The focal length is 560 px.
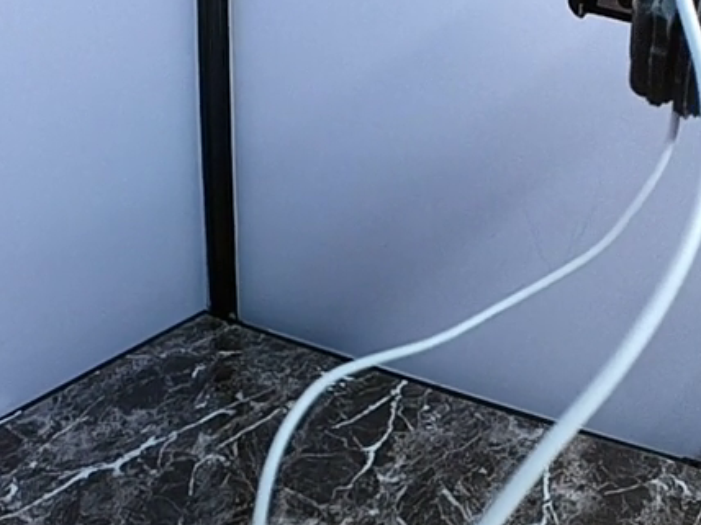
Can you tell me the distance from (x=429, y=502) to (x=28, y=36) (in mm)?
573

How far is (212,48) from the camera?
0.671m

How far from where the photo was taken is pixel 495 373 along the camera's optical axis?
2.067 feet

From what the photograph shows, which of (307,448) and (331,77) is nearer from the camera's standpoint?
(307,448)

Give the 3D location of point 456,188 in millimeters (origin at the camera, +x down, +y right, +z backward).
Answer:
(-79, 113, -593)

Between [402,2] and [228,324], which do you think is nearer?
[402,2]

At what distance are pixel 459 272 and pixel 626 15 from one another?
1.565 feet

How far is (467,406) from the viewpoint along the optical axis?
0.561m

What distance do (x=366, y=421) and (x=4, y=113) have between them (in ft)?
1.537

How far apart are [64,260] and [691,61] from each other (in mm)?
612

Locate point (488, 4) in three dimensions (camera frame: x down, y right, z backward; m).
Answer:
(-0.258, 0.143, -0.515)

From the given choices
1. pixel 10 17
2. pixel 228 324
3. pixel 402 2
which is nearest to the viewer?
pixel 10 17

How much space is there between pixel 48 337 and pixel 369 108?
1.446 feet

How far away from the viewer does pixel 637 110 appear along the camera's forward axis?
477 millimetres

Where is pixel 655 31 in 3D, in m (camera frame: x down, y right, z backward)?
(-0.035, 0.047, -0.072)

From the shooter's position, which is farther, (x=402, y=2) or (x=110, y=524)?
(x=402, y=2)

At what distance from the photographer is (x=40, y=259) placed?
0.532 meters

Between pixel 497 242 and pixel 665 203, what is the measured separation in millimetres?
184

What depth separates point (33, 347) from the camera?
0.540 metres

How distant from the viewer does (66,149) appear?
0.536 meters

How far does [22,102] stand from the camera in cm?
47.7

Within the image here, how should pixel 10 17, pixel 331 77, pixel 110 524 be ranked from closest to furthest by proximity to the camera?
pixel 110 524 < pixel 10 17 < pixel 331 77

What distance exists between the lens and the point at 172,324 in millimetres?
737
